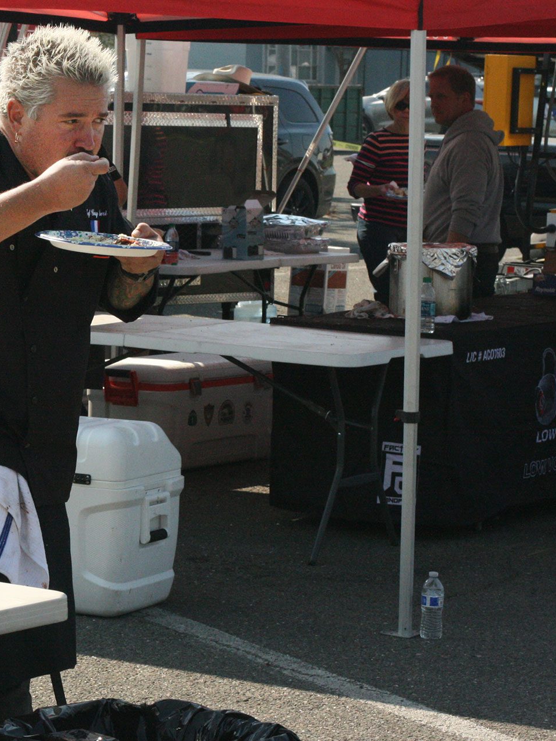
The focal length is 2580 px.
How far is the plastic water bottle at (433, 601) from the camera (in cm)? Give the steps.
Edge pixels: (433, 571), (431, 639)
Real size ≈ 23.4 cm
Size in pixels = √((433 − 431)² + (639 − 571)²) = 68 px
Distance = focal length × real size ÷ size in pixels = 2580 × 23.4 ÷ 68 = 887.8 cm
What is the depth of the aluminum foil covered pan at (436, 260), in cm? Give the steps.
Edge pixels: (384, 261), (476, 263)
Real size ≈ 39.7 cm
Size in pixels = √((476 − 384)² + (263 − 261)²) = 92 px
Distance = focal length × real size ÷ size in pixels = 2580 × 39.7 ÷ 92 = 1113.3 cm
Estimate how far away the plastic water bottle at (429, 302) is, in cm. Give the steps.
Edge pixels: (428, 276), (428, 334)
Real size ≈ 25.1 cm
Size in pixels = 334 − 276 = 58 px
Distance = focal length × real size ÷ size in pixels = 2580 × 25.1 ÷ 58 = 1116.5 cm
